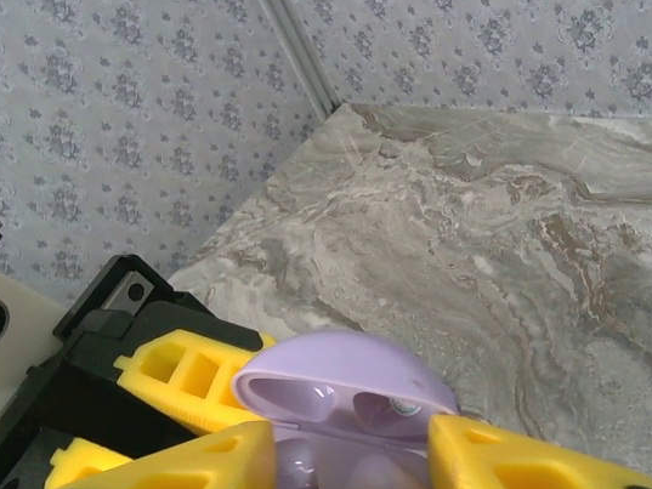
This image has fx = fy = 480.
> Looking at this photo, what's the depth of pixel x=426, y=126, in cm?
71.8 centimeters.
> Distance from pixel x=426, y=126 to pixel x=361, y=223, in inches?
8.1 inches.
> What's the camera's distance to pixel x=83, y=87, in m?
0.663 meters.
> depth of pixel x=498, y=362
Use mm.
411 millimeters.
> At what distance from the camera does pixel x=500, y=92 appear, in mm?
667 millimeters.
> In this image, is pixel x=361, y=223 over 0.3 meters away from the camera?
Yes.
